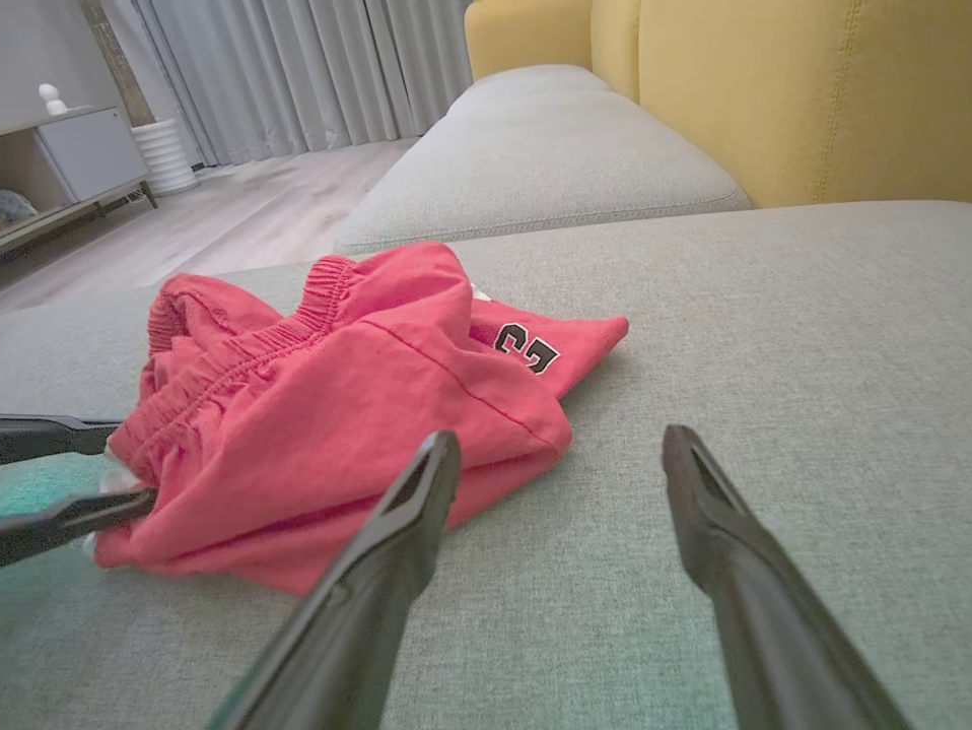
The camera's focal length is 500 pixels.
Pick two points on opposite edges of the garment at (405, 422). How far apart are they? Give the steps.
Physical size ≈ 18.2 cm
Endpoints: (140, 386), (568, 445)
Size in the image = √((568 − 140)² + (445 − 386)²) = 432 px
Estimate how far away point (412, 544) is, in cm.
8.2
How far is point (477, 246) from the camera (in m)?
0.41
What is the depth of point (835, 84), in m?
0.50
